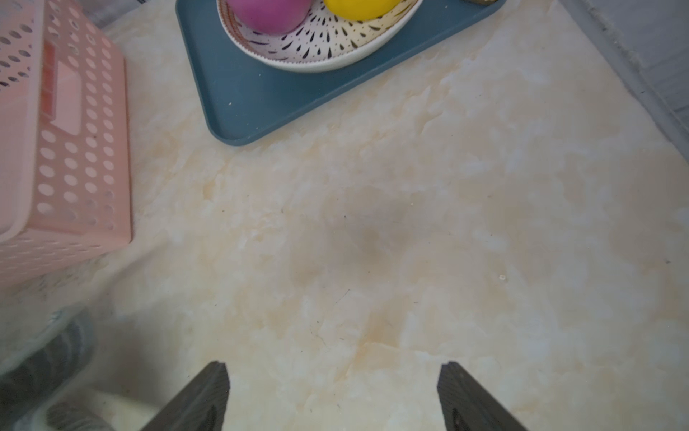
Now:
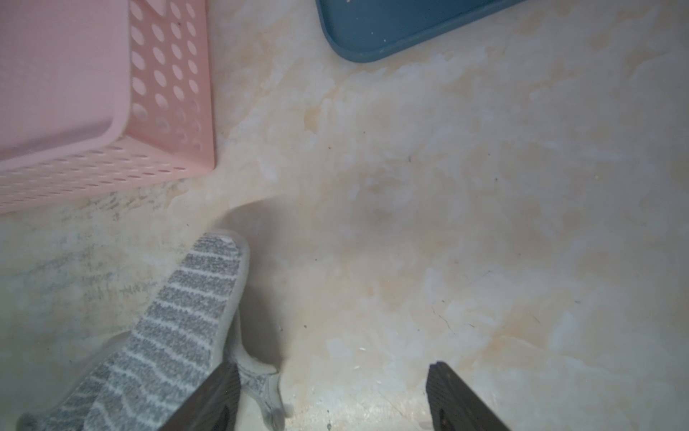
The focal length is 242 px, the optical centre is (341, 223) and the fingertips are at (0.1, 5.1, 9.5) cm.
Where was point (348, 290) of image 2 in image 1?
[243, 327]
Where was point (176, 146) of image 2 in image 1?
[86, 229]
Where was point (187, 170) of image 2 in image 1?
[102, 246]
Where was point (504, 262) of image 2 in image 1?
[358, 280]
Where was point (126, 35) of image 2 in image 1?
[32, 156]
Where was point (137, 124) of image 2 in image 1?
[41, 218]
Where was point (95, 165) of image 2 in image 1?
[12, 255]
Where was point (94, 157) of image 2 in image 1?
[8, 248]
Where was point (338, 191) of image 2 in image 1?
[231, 244]
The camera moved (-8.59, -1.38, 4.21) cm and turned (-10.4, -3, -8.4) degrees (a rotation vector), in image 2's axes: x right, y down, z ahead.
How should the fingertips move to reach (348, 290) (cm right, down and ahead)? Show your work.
In image 1: (243, 327)
Lens distortion: small
Corrected for the turn = (243, 327) rotated by (10.4, 3, 8.4) degrees = (252, 264)
Disparity in x = 252 − 348 = -96 px
Pixels from centre = 252 − 341 = -89 px
Depth = (focal length × move right − pixels from centre × move ahead) / disparity = (242 × (-8.59) − (-89) × 4.21) / (-96) = (-2078.78 − (-374.69)) / (-96) = -1704.09 / (-96) = 17.8 cm
Right of the camera ≈ 0.6 cm
Down from the camera ≈ 4.6 cm
From the fingertips = (right, down, depth) − fingertips = (0.6, 4.6, 17.8) − (0.1, 5.1, 9.5) = (0.5, -0.5, 8.3) cm
Is that point where the fingertips would close? no
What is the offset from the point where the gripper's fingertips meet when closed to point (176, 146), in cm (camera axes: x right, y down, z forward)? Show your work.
In image 1: (86, 229)
Lens distortion: small
Corrected for the turn = (86, 229) rotated by (10.4, 3, 8.4) degrees = (110, 150)
Disparity in x = 110 − 176 = -66 px
Pixels from centre = 110 − 341 = -231 px
Depth = (focal length × move right − pixels from centre × move ahead) / disparity = (242 × (-8.59) − (-231) × 4.21) / (-66) = (-2078.78 − (-972.51)) / (-66) = -1106.27 / (-66) = 16.8 cm
Right of the camera ≈ -11.5 cm
Down from the camera ≈ -5.0 cm
From the fingertips = (right, down, depth) − fingertips = (-11.5, -5.0, 16.8) − (0.1, 5.1, 9.5) = (-11.6, -10.1, 7.3) cm
Is that point where the fingertips would close? no
